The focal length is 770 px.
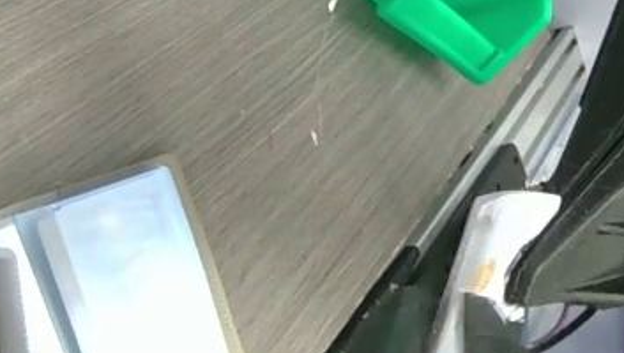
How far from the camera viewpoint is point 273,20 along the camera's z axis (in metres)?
0.42

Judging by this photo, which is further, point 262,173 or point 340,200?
point 340,200

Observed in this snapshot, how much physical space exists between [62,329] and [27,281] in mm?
22

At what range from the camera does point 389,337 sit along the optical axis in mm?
112

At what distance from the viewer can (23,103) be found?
0.31 metres

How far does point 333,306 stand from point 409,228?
0.09m

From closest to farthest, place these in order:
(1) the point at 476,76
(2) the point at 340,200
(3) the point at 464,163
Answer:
(2) the point at 340,200 → (1) the point at 476,76 → (3) the point at 464,163

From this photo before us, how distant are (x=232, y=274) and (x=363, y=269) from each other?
0.10 meters

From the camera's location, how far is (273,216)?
15.84 inches

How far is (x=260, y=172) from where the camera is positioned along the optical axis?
0.40 metres

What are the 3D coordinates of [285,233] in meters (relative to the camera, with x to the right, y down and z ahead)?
(-0.012, 0.030, 0.407)

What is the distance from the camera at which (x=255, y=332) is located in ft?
1.26

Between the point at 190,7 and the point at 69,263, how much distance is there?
139 millimetres

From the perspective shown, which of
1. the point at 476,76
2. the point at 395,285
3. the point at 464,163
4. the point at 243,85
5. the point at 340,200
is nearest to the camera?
the point at 243,85

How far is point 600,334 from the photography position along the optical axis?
72.8 centimetres

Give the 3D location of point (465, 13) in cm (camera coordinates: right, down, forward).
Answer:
(11.1, -11.7, 54.3)

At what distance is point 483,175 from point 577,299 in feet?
1.16

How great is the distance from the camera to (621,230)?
0.23 meters

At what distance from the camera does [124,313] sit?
0.31 meters

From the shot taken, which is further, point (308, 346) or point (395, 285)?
point (395, 285)

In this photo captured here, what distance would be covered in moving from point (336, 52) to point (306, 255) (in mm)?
122

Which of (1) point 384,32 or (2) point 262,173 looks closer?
(2) point 262,173

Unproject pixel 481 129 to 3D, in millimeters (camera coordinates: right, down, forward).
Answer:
(132, -36, 582)
